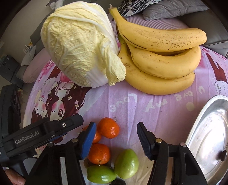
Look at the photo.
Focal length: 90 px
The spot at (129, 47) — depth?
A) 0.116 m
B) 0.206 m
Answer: A) 0.116 m
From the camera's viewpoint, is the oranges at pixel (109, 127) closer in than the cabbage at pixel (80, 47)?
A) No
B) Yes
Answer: A) No
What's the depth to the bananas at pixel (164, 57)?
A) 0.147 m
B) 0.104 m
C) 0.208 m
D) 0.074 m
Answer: B) 0.104 m
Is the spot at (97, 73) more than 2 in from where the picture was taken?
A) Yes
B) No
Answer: A) Yes
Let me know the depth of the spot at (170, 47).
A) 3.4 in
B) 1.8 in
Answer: A) 3.4 in
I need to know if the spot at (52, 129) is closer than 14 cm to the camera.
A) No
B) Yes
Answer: B) Yes
